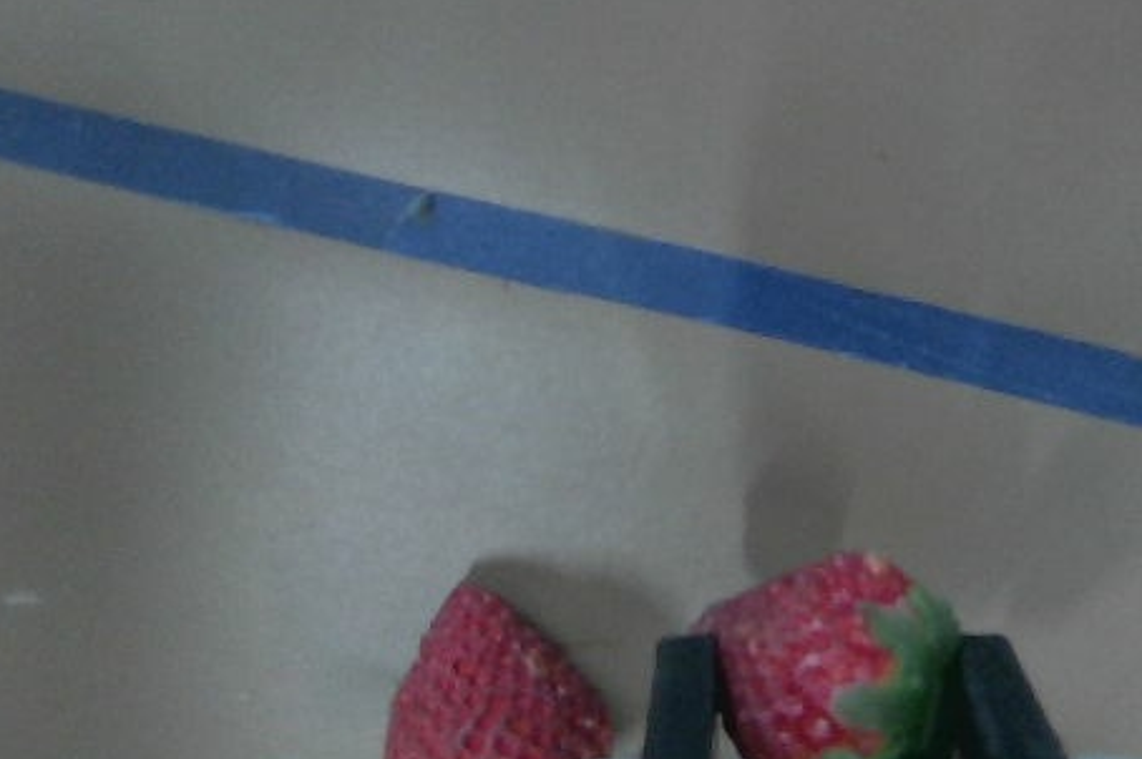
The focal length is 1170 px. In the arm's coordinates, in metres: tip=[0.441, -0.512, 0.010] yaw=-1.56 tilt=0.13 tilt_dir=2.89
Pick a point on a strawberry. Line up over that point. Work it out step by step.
Strawberry: at (833, 649)
Spot straight below the gripper: (834, 710)
Gap right in the image ≈ -0.001 m
Gap up in the image ≈ 0.021 m
Image right, in the arm's axes = (cos(yaw), sin(yaw)) = (cos(-1.56), sin(-1.56)) = (0.011, -1.000)
Image up, in the arm's axes = (-sin(yaw), cos(yaw)) = (1.000, 0.011)
Move = gap right × image right + gap up × image up = -0.001 × (0.011, -1.000) + 0.021 × (1.000, 0.011) = (0.021, 0.001) m
Target = tip + move = (0.441, -0.512) + (0.021, 0.001) = (0.462, -0.511) m
Distance to move = √(0.021² + 0.001²) = 0.021 m
Lined up before moving (within 0.02 m)? 0.021 ≥ 0.02, so no
